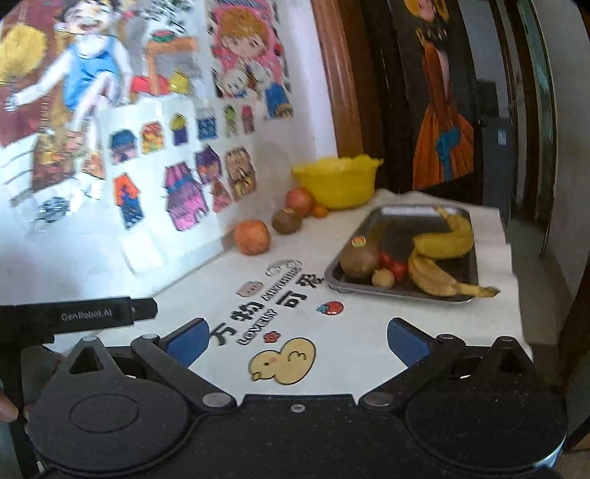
Input: What's the z-distance of pixel x=458, y=180 from the camera in metres? Leave out the unit.
Output: 1.140
Input: What's farther from the viewpoint: pixel x=193, y=350 or pixel x=521, y=281?
Output: pixel x=521, y=281
Input: Depth to pixel x=194, y=84, please. I need it in metres. Leave out the unit.
Output: 0.399
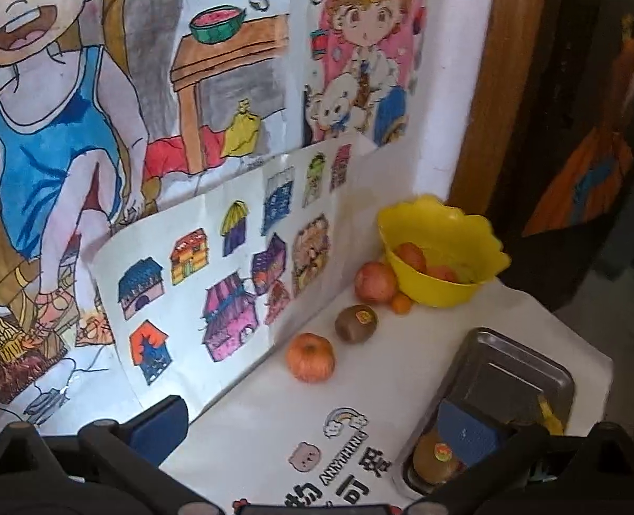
Input: What's the z-distance of pixel x=472, y=61 from the camera in metres? Leave out the unit.
Output: 0.531
Input: What's farther from the viewpoint: pixel x=460, y=156 or pixel x=230, y=254?
Output: pixel x=460, y=156
Input: Depth to pixel x=382, y=362, please. I need it in metres. Leave out the unit.
Output: 0.543
